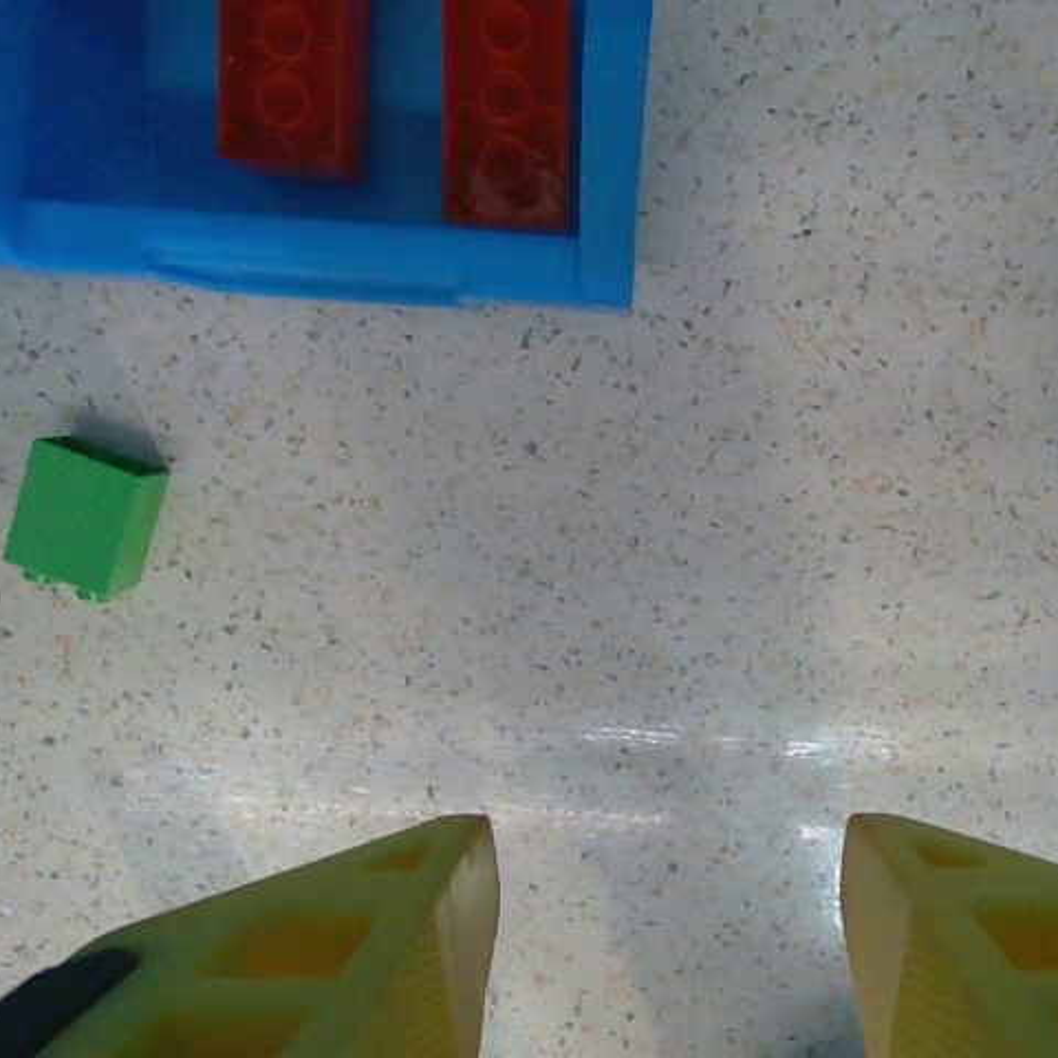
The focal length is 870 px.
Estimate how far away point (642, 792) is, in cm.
28.0
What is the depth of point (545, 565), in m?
0.266
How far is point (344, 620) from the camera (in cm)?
26.8
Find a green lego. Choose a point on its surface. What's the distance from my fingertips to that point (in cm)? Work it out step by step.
Where the fingertips would meet: at (668, 858), depth ≈ 9.3 cm
Green lego: at (91, 501), depth ≈ 24.4 cm
Ahead = object depth - fingertip depth = 24.4 - 9.3 = 15.1 cm
Right of the fingertips ≈ -16.3 cm
Down from the fingertips ≈ -4.5 cm
Straight-line distance = √(ahead² + right² + down²) = √(15.1² + (-16.3)² + (-4.5)²) = 22.7 cm
